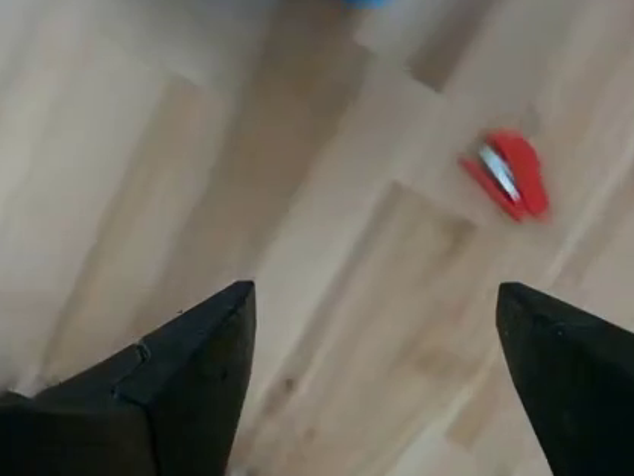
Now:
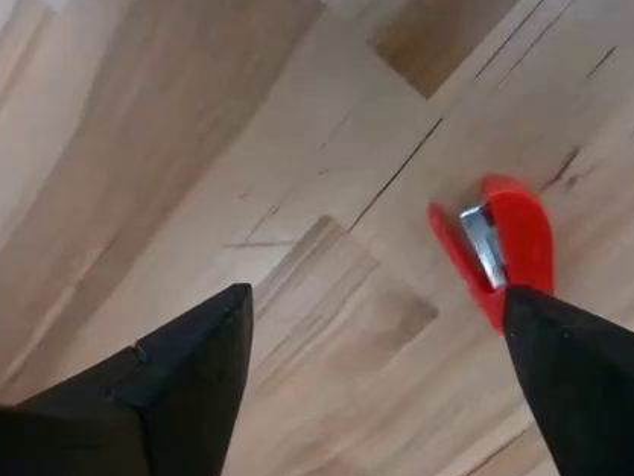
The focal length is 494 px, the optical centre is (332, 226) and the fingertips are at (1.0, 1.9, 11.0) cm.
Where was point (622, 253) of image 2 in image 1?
[578, 158]
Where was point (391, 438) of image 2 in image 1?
[464, 325]
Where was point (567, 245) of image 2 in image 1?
[546, 160]
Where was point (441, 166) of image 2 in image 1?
[458, 129]
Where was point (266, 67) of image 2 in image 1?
[336, 108]
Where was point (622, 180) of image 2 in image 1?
[569, 112]
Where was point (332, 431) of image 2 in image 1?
[422, 329]
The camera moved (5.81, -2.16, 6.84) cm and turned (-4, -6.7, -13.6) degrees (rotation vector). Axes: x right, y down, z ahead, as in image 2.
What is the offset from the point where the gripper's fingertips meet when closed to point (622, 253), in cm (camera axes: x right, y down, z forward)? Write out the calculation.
Same point in image 1: (578, 158)
Lens distortion: small
With the camera's turn undone = (578, 158) rotated by (4, 6.7, 13.6) degrees = (671, 189)
Parallax in y = 189 - 253 = -64 px
Pixels from centre = 189 - 226 = -37 px
Depth = (focal length · move down - pixels from centre · move ahead) / parallax = (494 · (-2.16) - (-37) · 6.84) / (-64) = (-1067.04 - (-253.08)) / (-64) = -813.96 / (-64) = 12.7 cm
Right of the camera = (x - centre x) · depth / focal length = (622 - 332) · 12.7 / 494 = 7.5 cm
Down from the camera = (y - centre y) · depth / focal length = (253 - 226) · 12.7 / 494 = 0.7 cm
Offset = (right, down, depth) - fingertips = (7.5, 0.7, 12.7) - (1.0, 1.9, 11.0) = (6.5, -1.2, 1.7) cm
Would closing now pinch that exact spot? no
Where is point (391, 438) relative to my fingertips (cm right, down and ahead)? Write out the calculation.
Same point in image 1: (464, 325)
Lens distortion: small
With the camera's turn undone = (464, 325) rotated by (4, 6.7, 13.6) degrees = (501, 328)
Parallax in x = 501 - 391 = 110 px
Pixels from centre = 501 - 332 = 169 px
Depth = (focal length · move right - pixels from centre · move ahead) / parallax = (494 · 5.81 - 169 · 6.84) / 110 = (2870.14 - 1155.96) / 110 = 1714.18 / 110 = 15.6 cm
Right of the camera = (x - centre x) · depth / focal length = (391 - 332) · 15.6 / 494 = 1.9 cm
Down from the camera = (y - centre y) · depth / focal length = (438 - 226) · 15.6 / 494 = 6.7 cm
Offset = (right, down, depth) - fingertips = (1.9, 6.7, 15.6) - (1.0, 1.9, 11.0) = (0.9, 4.8, 4.6) cm
Would closing now pinch that exact spot? no
